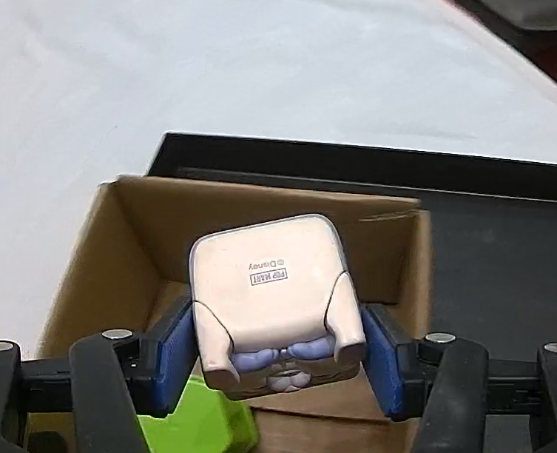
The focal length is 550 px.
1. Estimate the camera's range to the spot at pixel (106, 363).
The depth is 8.9 centimeters.
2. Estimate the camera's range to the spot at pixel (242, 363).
The depth is 11.9 centimeters.
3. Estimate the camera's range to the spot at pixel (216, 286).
The depth is 12.5 centimeters.
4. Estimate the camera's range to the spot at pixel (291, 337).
The depth is 11.8 centimeters.
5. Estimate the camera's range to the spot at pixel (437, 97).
The depth is 38.7 centimeters.
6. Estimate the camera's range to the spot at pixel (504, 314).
The depth is 28.8 centimeters.
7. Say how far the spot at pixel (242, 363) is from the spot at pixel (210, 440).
Roughly 11.5 centimeters.
